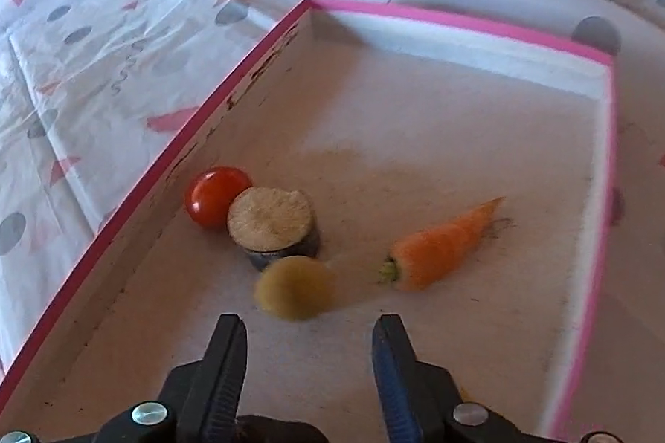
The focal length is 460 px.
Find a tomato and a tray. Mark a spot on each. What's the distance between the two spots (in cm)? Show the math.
Tomato: pixel (215, 196), depth ≈ 19.5 cm
Tray: pixel (467, 35), depth ≈ 23.3 cm
Offset across the image ≈ 15.8 cm
Depth offset = 23.3 − 19.5 = 3.8 cm
Straight-line distance = √(offset across the image² + depth offset²) = √(15.8² + 3.8²) = 16.3 cm
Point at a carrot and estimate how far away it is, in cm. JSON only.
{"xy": [441, 247], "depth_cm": 16.5}
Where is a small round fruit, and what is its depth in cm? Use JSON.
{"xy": [294, 287], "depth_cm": 16.1}
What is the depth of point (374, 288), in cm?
18.0
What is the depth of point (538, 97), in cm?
22.0
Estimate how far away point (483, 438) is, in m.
0.07
